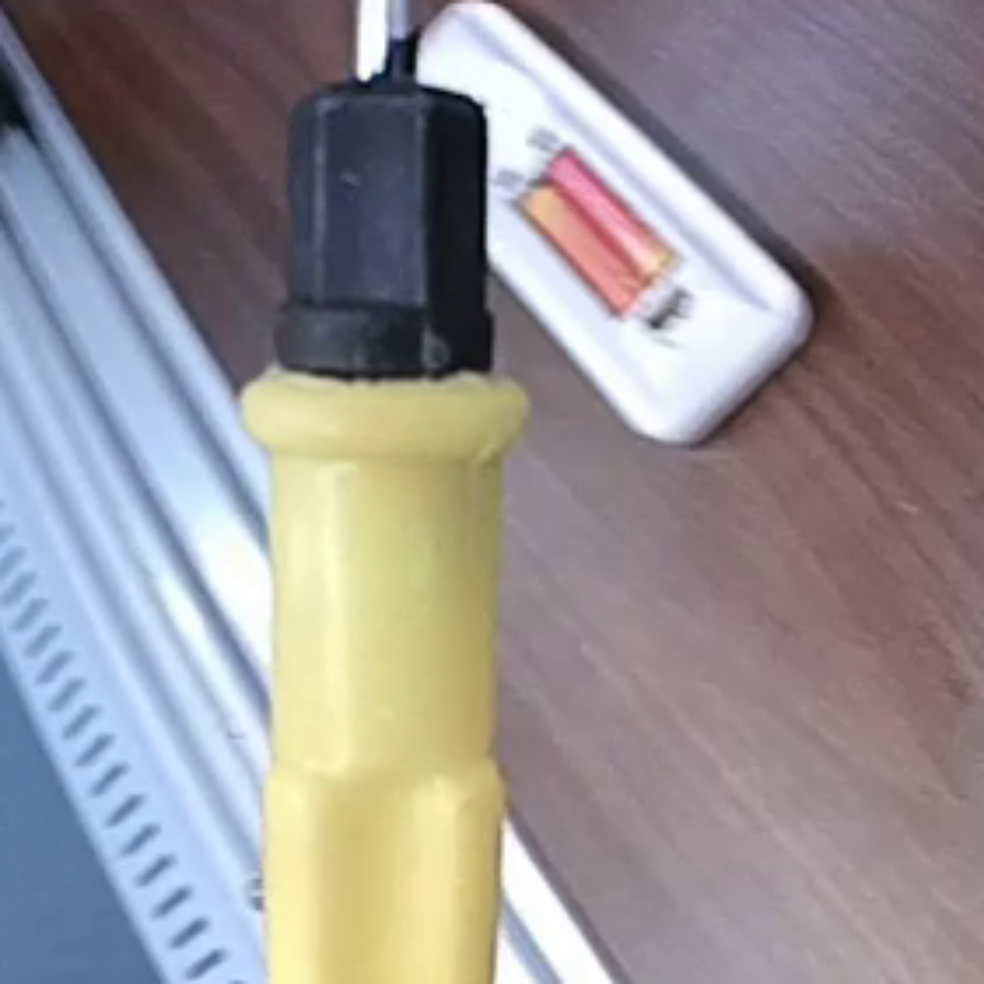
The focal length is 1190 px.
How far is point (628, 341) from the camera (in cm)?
26.4
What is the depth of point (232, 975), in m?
0.32
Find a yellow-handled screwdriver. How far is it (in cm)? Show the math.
Pixel: (386, 421)
Edges: (274, 458), (502, 458)
Apparent size = 502 - 274 = 228 px
Actual size ≈ 1.4 cm
Distance = focal length · actual size / apparent size = 1190 · 1.4 / 228 = 7.3 cm
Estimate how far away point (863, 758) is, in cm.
23.8
